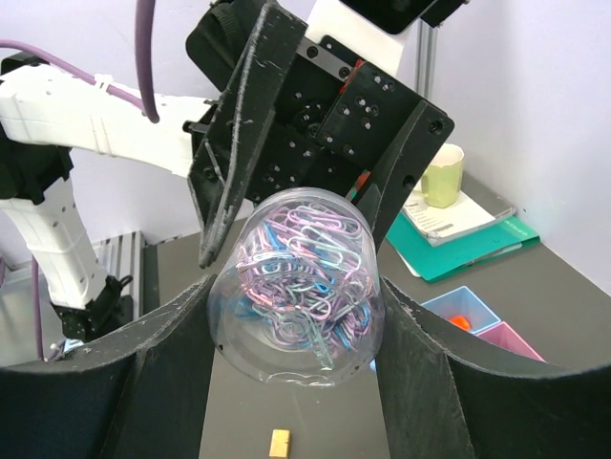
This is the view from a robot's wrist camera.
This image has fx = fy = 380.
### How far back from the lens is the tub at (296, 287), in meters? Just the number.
0.112

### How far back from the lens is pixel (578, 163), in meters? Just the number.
0.572

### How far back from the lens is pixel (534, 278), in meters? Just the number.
0.626

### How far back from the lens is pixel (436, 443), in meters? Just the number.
0.076

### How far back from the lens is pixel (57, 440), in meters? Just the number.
0.053

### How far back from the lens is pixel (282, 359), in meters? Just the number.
0.119

